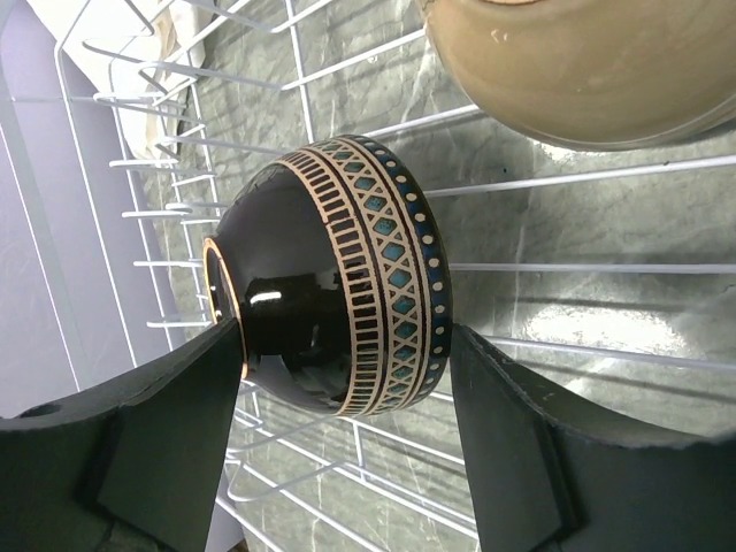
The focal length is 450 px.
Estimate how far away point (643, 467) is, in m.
0.047
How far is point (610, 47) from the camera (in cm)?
8.8
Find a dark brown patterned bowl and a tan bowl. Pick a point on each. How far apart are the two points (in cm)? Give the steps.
Dark brown patterned bowl: at (326, 259), depth ~ 13.6 cm
Tan bowl: at (579, 74), depth ~ 9.5 cm
Difference across the image ~ 6.9 cm
Depth difference = 13.6 - 9.5 = 4.1 cm
Straight-line distance = sqrt(difference across the image**2 + depth difference**2) = sqrt(6.9**2 + 4.1**2) = 8.0 cm
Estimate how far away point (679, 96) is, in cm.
9.7
